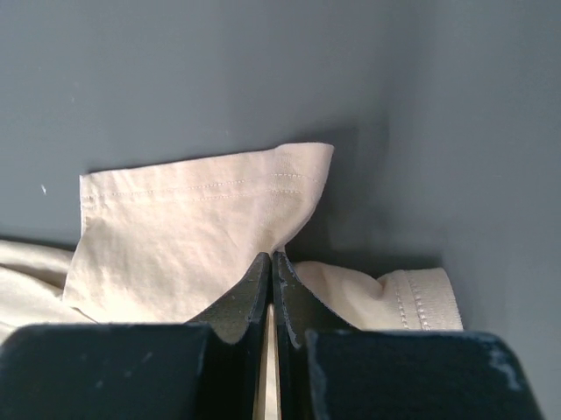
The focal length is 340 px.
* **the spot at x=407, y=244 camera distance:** 0.160 metres
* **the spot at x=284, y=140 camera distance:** 0.164 metres
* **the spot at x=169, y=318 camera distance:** 0.210 metres
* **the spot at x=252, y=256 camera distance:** 0.175 metres
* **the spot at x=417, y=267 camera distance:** 0.162 metres
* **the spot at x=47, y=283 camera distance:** 0.257 metres
